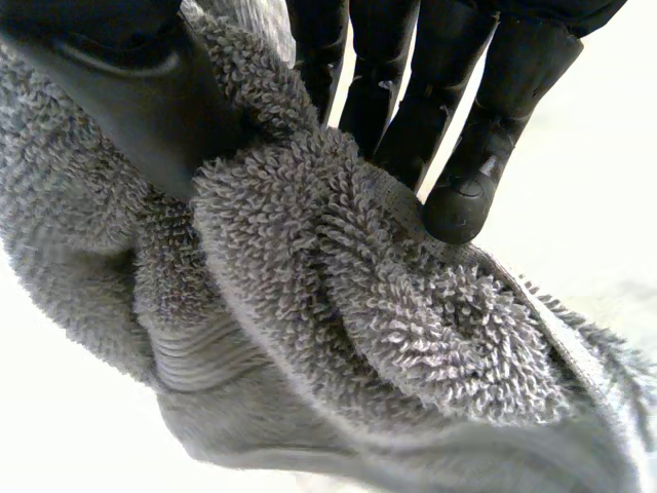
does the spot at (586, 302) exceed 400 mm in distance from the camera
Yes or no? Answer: Yes
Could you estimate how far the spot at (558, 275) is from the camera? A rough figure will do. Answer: 581 mm
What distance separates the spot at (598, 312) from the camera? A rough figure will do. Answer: 555 mm
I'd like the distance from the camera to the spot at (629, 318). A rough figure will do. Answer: 543 mm
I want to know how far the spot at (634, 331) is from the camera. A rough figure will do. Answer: 538 mm
